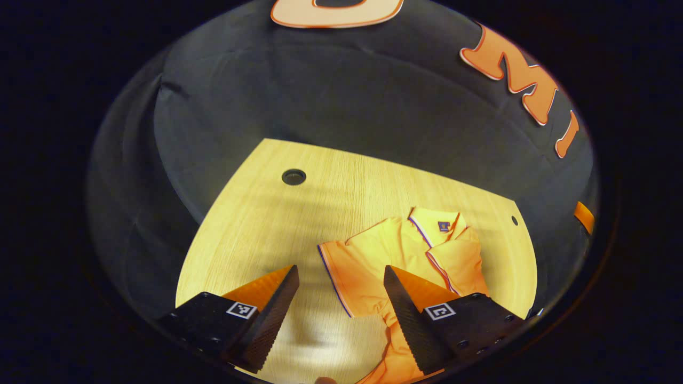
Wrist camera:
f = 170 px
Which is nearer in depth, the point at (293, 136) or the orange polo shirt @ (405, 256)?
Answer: The orange polo shirt @ (405, 256) is closest.
